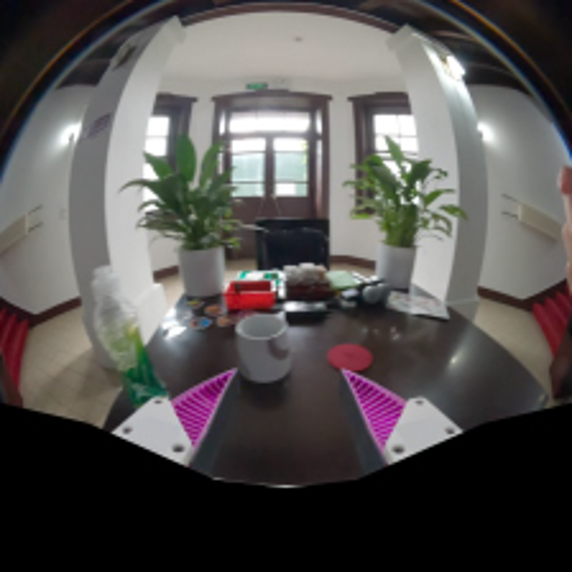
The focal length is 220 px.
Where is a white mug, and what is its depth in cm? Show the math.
Position in the image: (264, 348)
Endpoints: (238, 348), (289, 348)
Size in the image = 289 - 238 = 51 px
True size ≈ 8.3 cm
Distance from the camera = focal length × true size / size in the image = 220 × 8.3 / 51 = 35.8 cm
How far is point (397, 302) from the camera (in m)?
0.640
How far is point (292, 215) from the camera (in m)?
3.712
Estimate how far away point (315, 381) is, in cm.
35.8
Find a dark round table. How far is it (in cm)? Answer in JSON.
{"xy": [282, 422], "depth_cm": 27.6}
